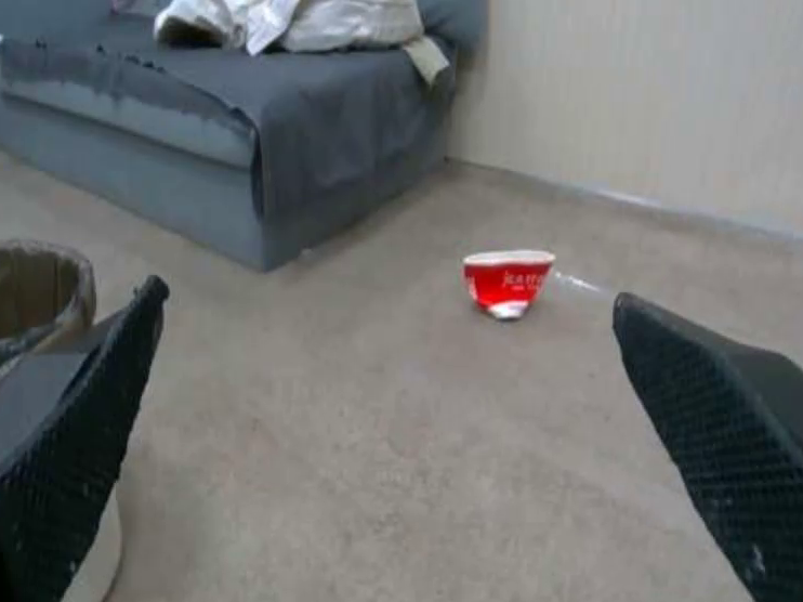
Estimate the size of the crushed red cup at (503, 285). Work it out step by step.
Actual size ~ 13.0 cm
Edge pixels: (468, 285), (542, 285)
Size in pixels = 542 - 468 = 74 px
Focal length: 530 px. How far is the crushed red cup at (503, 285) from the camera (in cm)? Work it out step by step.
Depth = focal length * actual size / size in pixels = 530 * 13.0 / 74 = 93.1 cm
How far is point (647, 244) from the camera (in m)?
1.140
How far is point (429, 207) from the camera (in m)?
1.317
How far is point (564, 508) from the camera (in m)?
0.617
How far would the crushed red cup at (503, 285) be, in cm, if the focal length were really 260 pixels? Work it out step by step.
Depth = focal length * actual size / size in pixels = 260 * 13.0 / 74 = 45.7 cm
